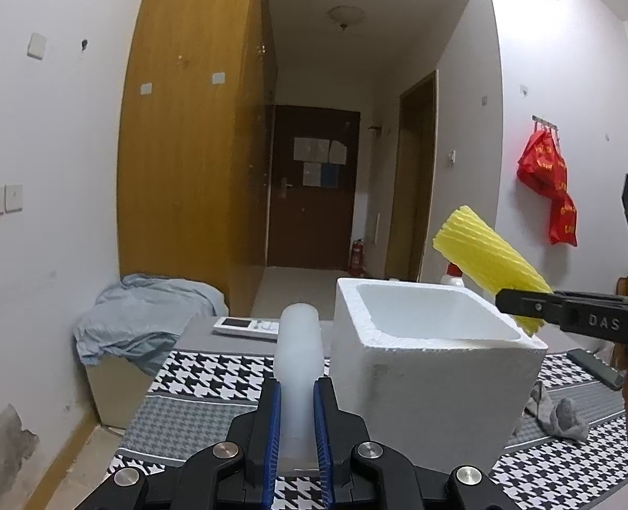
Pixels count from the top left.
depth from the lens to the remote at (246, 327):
22.1 inches
